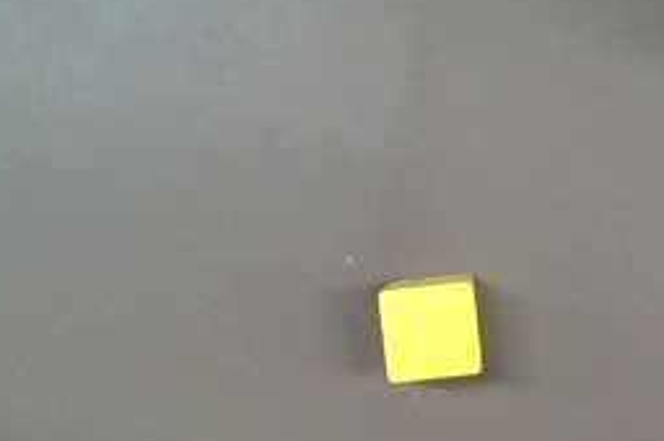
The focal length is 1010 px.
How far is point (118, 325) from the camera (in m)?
0.58
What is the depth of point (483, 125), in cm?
56.0
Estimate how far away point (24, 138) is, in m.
0.56
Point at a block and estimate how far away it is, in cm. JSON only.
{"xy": [429, 315], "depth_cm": 52.1}
